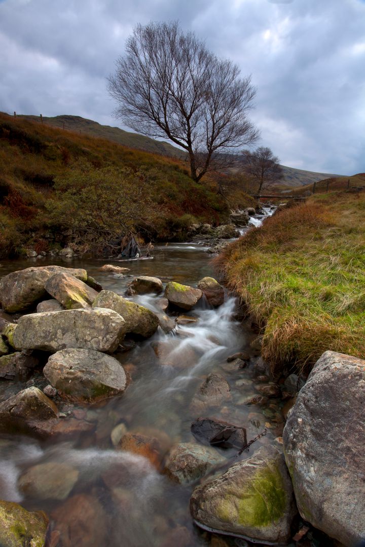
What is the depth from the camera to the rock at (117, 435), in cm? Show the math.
Edges: (124, 424), (111, 443)
Real size parallel to the image plane ~ 28.3 cm
Apparent size = sqrt((124 - 111)**2 + (443 - 424)**2) = 23 px
Focal length ~ 280 px
Distance = focal length * real size / apparent size = 280 * 28.3 / 23 = 344.5 cm
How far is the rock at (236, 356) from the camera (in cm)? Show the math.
Edges: (227, 358), (249, 357)
Real size parallel to the image plane ~ 38.1 cm
Apparent size = sqrt((249 - 227)**2 + (358 - 357)**2) = 22 px
Distance = focal length * real size / apparent size = 280 * 38.1 / 22 = 484.9 cm
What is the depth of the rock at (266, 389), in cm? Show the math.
Edges: (256, 390), (279, 387)
Real size parallel to the image plane ~ 31.5 cm
Apparent size = sqrt((279 - 256)**2 + (390 - 387)**2) = 23 px
Distance = focal length * real size / apparent size = 280 * 31.5 / 23 = 383.5 cm
